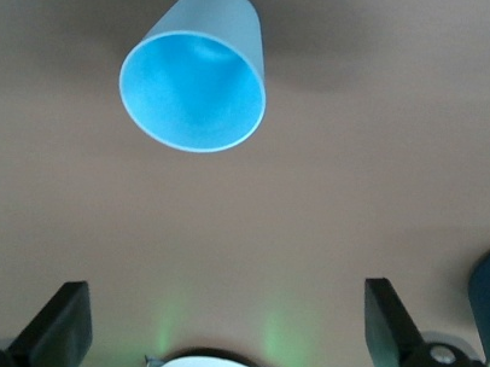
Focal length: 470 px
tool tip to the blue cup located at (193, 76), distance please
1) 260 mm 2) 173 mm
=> 2
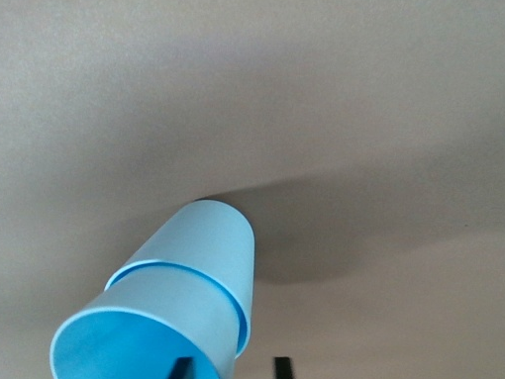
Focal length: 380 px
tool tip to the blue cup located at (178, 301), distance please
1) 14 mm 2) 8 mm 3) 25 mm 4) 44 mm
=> 4
